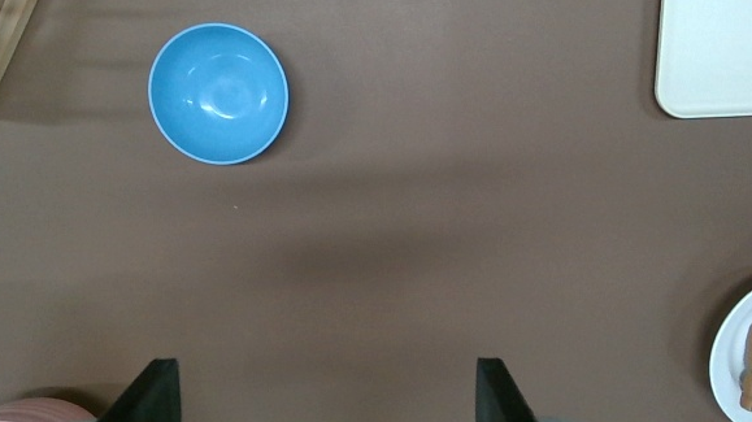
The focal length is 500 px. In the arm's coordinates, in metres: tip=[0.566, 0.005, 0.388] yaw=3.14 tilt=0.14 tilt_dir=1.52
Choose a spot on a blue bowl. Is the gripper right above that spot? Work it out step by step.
Blue bowl: at (217, 79)
Spot straight below the gripper: (354, 154)
Offset right in the picture ≈ -0.137 m
Offset up in the picture ≈ 0.083 m
Picture right, in the arm's axes = (cos(yaw), sin(yaw)) = (cos(3.14), sin(3.14)) = (-1.000, 0.002)
Picture up, in the arm's axes = (-sin(yaw), cos(yaw)) = (-0.002, -1.000)
Move = offset right × picture right + offset up × picture up = -0.137 × (-1.000, 0.002) + 0.083 × (-0.002, -1.000) = (0.137, -0.083) m
Goal = tip + move = (0.566, 0.005) + (0.137, -0.083) = (0.703, -0.078) m
Distance to move = √(0.137² + (-0.083)²) = 0.160 m
Lined up (within 0.02 m)? 0.160 ≥ 0.02, so no
